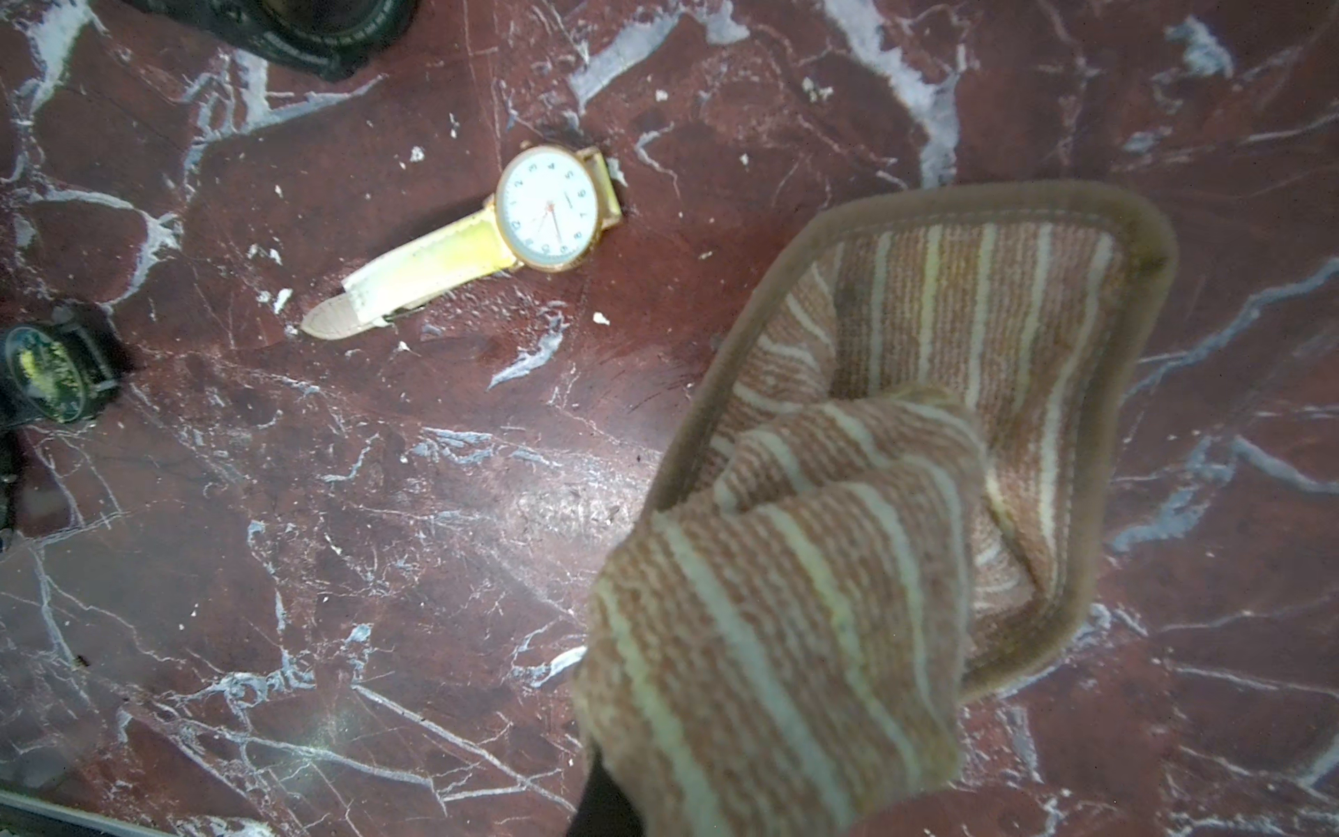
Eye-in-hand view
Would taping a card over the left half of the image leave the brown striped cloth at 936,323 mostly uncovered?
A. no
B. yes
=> B
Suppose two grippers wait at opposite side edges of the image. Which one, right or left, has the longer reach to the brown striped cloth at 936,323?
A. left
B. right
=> A
